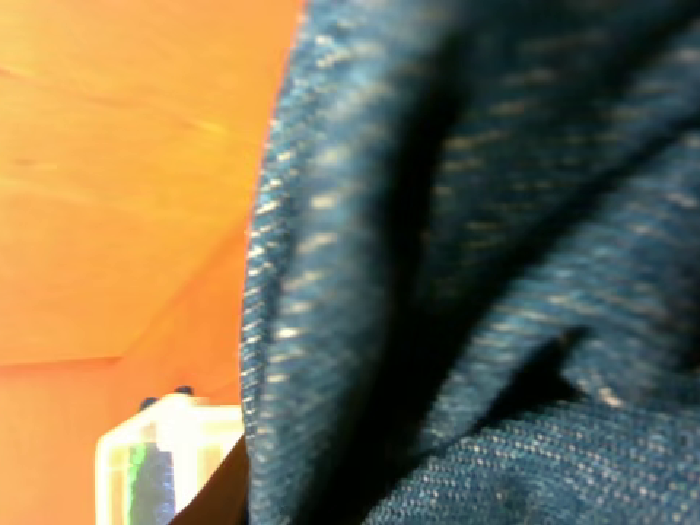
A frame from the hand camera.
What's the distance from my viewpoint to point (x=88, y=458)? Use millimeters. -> 1041 mm
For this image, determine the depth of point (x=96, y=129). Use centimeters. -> 36.1 cm
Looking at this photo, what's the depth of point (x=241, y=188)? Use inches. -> 18.4 in
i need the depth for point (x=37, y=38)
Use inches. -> 11.1 in
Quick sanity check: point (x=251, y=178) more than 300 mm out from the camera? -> yes
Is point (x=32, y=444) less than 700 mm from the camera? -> no
